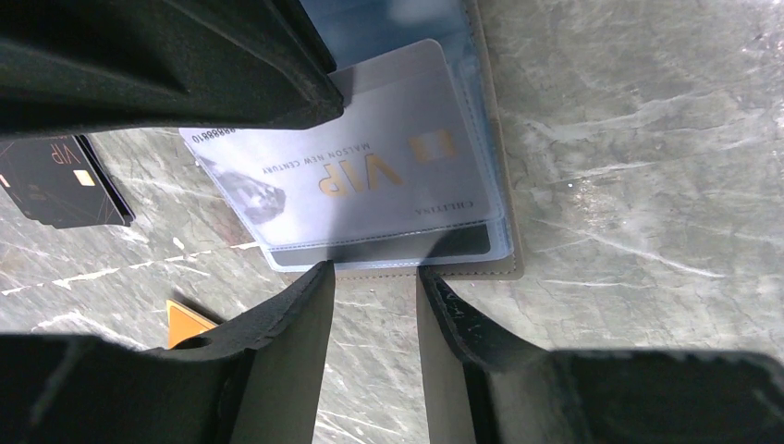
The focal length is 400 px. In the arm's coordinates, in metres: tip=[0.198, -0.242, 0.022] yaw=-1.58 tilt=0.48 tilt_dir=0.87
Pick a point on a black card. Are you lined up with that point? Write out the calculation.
Black card: pixel (55, 182)
Where the gripper would land: (374, 271)
Error right in the image ≈ -0.185 m
Error up in the image ≈ -0.002 m
Image right, in the arm's axes = (cos(yaw), sin(yaw)) = (cos(-1.58), sin(-1.58)) = (-0.009, -1.000)
Image up, in the arm's axes = (-sin(yaw), cos(yaw)) = (1.000, -0.009)
Move = error right × image right + error up × image up = -0.185 × (-0.009, -1.000) + (-0.002) × (1.000, -0.009) = (0.000, 0.185) m
Goal = tip + move = (0.198, -0.242) + (0.000, 0.185) = (0.198, -0.057) m
Distance to move = √(0.000² + 0.185²) = 0.185 m
Lined up (within 0.02 m)? 0.185 ≥ 0.02, so no
